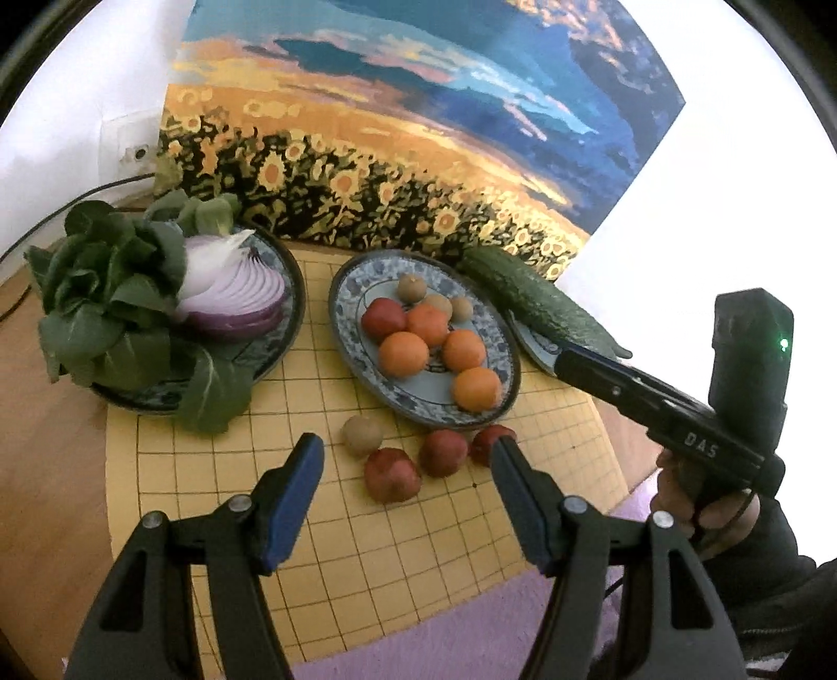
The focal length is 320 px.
<question>With scissors working down from the picture's top, which of the sunflower painting or the red fruit at 481,447 do they reach first?</question>
<answer>The sunflower painting.</answer>
<question>Scanning the photo bottom row first and moving up, which gets encountered later, the red fruit at 481,447 or the sunflower painting?</question>
<answer>The sunflower painting.</answer>
